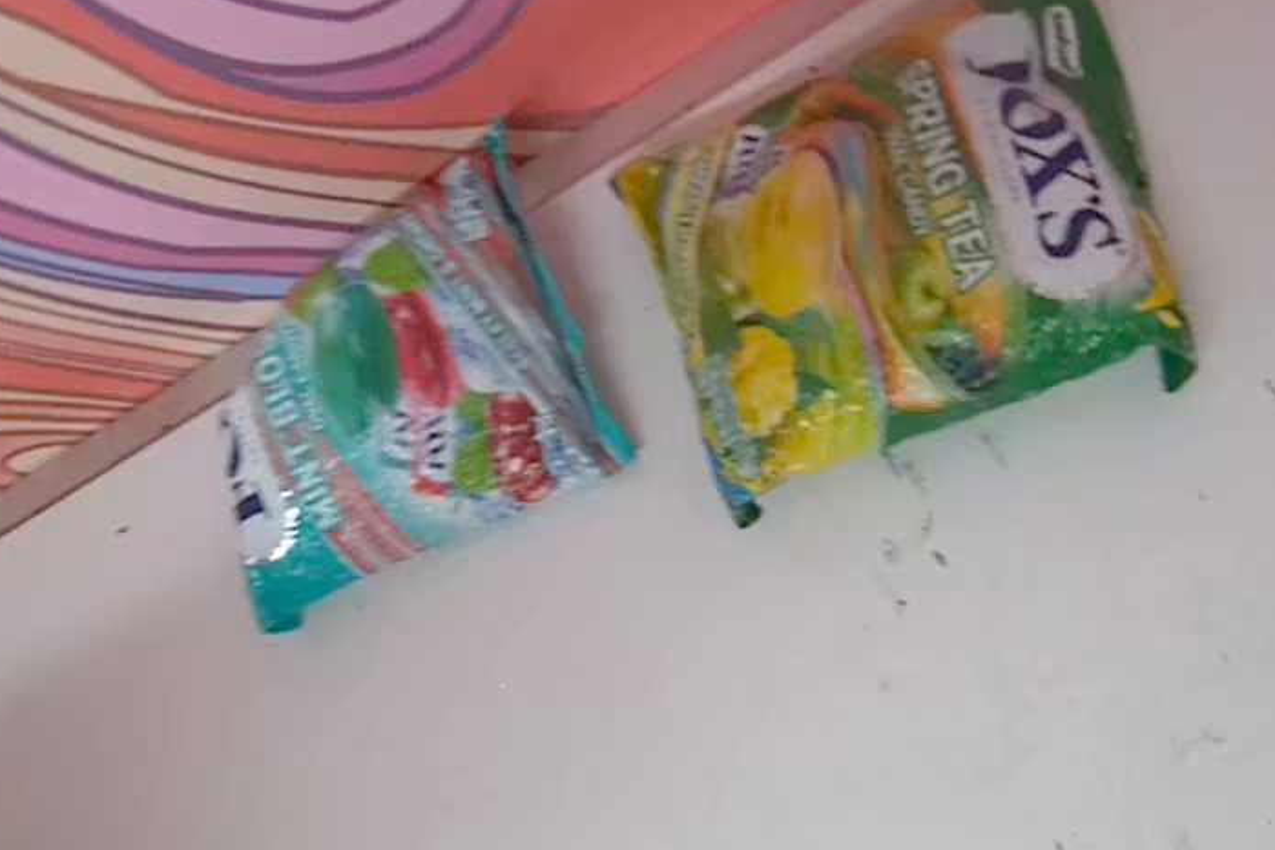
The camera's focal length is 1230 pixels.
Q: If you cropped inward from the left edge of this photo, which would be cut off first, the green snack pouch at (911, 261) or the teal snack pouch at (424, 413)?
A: The teal snack pouch.
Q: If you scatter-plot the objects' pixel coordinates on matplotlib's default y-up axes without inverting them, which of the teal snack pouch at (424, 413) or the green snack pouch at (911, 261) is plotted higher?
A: The teal snack pouch.
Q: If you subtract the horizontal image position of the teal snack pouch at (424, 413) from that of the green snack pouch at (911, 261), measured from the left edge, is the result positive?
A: Yes.
